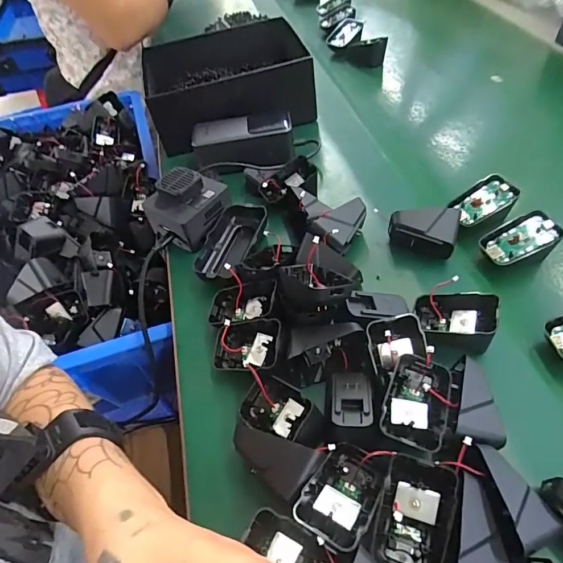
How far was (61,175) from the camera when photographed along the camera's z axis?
0.611 metres

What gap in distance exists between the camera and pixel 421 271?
1.403ft

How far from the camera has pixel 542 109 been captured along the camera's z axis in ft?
2.698

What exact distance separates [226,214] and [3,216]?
0.333 metres

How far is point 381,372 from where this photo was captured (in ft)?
1.115

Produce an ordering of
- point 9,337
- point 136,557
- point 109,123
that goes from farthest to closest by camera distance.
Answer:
point 109,123
point 9,337
point 136,557

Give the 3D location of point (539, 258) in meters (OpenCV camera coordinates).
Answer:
(0.259, -0.022, 0.410)

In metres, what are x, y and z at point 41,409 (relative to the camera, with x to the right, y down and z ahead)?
(-0.167, 0.090, 0.285)

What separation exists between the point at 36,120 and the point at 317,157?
63.4 cm

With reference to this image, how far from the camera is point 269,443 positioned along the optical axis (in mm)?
282

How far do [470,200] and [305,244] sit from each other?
202mm

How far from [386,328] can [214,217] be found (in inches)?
9.82

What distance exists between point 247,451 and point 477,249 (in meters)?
0.316

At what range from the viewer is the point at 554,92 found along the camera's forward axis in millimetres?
780

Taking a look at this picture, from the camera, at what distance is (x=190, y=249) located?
0.479m

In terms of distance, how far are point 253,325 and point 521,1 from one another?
961mm

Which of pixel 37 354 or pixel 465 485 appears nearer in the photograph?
pixel 465 485

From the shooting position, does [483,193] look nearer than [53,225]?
Yes

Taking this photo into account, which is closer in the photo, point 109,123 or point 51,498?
point 51,498

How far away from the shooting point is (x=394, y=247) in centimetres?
45.4

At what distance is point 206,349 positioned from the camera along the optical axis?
0.379 m

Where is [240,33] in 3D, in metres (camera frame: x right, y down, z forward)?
(-0.068, -0.410, 0.727)

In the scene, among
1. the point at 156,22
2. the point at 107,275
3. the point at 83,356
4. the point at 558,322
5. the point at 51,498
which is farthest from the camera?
the point at 156,22
